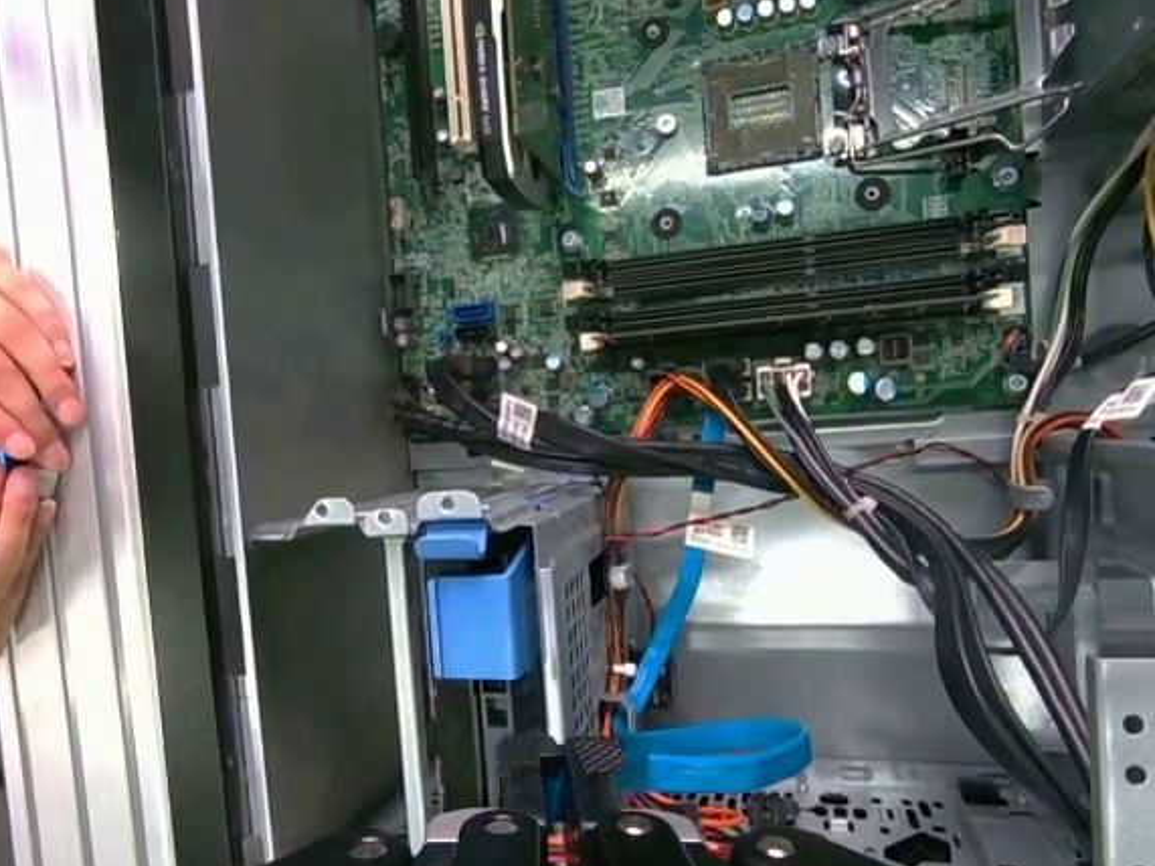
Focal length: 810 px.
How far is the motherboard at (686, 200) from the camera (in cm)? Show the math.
Physical span: about 24.8 cm
Edges: (391, 200), (1032, 200)
Span in pixels = 1032 - 391 = 641 px
Distance = focal length * physical span / span in pixels = 810 * 24.8 / 641 = 31.3 cm
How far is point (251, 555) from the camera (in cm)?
21.7
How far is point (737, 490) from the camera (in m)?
0.279
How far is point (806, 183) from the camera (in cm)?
30.2
